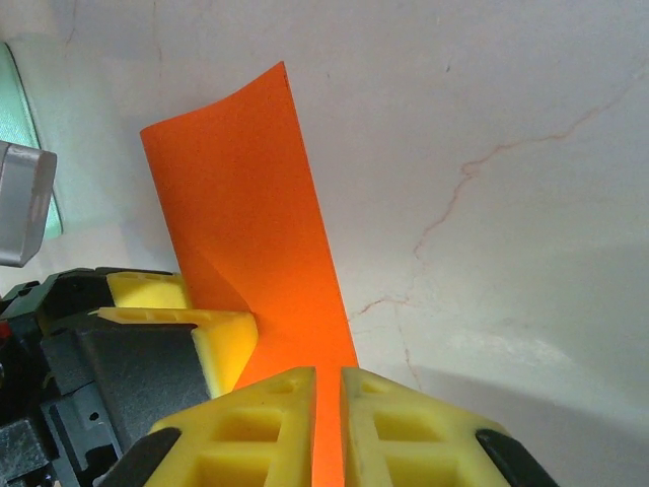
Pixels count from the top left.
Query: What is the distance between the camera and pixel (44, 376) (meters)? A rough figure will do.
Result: Approximately 0.14 meters.
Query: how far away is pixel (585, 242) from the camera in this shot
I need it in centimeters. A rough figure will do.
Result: Approximately 8 centimeters.
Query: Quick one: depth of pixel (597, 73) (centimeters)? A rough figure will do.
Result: Approximately 7 centimeters.
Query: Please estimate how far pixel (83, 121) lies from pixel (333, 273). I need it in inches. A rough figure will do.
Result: Approximately 11 inches.
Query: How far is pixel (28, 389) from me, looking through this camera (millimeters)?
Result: Approximately 141 millimeters.
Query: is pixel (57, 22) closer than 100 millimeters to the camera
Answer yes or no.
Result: No.
